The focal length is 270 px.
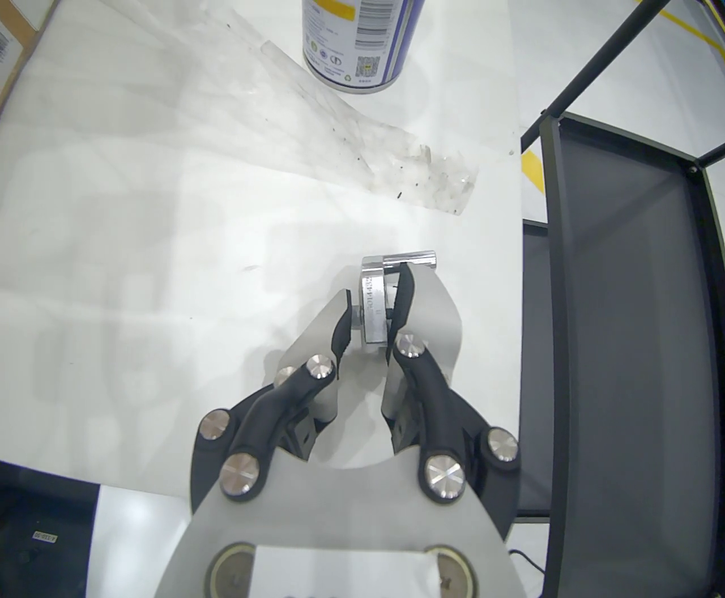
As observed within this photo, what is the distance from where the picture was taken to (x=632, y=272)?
0.393 meters

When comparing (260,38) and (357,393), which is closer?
(357,393)

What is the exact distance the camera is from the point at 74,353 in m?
0.123

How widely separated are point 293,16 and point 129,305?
20.6 cm

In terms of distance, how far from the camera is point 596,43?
1.067 meters

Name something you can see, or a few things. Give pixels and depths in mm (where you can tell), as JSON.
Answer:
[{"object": "spray can", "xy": [363, 40], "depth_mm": 129}, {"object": "crumpled clear plastic strip", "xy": [366, 153]}]

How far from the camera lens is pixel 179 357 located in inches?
5.05

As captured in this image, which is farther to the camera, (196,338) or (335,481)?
(196,338)

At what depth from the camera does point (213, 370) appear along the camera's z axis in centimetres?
12.9

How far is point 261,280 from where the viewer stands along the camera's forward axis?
13.8 centimetres

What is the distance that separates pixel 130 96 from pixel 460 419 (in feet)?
0.756

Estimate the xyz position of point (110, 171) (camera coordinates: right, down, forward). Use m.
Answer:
(-0.130, -0.063, 0.139)

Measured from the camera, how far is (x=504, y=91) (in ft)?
0.574

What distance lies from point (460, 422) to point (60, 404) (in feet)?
0.573

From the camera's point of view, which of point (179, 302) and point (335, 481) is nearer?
point (335, 481)

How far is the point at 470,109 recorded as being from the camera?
0.169 m

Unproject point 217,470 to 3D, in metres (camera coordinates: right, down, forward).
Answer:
(-0.033, 0.044, 0.064)

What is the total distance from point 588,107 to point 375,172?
4.424 ft
